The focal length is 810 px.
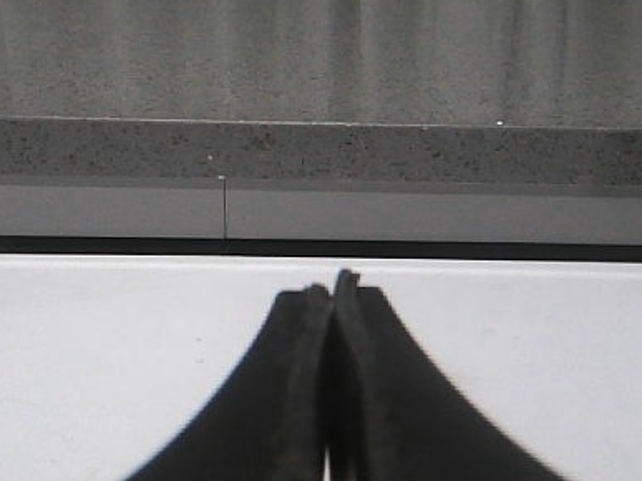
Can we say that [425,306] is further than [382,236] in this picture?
No

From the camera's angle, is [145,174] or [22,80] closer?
[145,174]

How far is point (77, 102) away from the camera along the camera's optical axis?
52.9 cm

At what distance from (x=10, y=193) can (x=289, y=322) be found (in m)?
0.470

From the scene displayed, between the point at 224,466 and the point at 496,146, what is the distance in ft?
1.488

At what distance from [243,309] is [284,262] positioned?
0.061 metres

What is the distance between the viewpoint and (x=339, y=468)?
10.5 cm

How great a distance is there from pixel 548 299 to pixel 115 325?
0.258 metres

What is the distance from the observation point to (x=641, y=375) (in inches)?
17.30

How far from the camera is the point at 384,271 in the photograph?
0.533 meters

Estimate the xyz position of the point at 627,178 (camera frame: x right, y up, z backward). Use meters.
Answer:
(0.194, 0.040, -0.514)

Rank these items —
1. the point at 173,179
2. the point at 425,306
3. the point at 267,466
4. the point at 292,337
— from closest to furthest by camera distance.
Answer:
the point at 267,466
the point at 292,337
the point at 425,306
the point at 173,179

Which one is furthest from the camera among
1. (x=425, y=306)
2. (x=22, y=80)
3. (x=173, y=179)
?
(x=22, y=80)

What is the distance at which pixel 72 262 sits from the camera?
0.536 m

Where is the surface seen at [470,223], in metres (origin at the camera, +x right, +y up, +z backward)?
(0.100, 0.012, -0.548)

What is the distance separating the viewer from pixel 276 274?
52.7 centimetres

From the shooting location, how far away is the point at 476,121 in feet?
1.669

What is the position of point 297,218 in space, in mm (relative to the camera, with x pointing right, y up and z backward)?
(-16, 15, -548)

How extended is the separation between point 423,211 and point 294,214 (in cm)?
8.7

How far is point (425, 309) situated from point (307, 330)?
392mm

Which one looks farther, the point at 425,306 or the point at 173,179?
the point at 173,179

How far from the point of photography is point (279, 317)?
0.373 feet

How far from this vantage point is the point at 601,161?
0.510 metres
